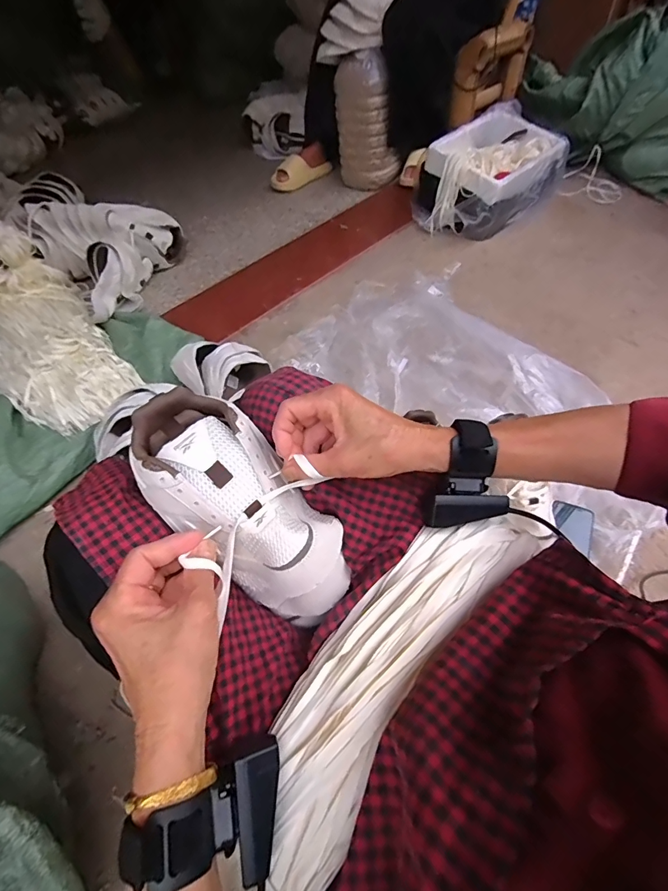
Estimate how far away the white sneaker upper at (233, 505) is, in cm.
37.6
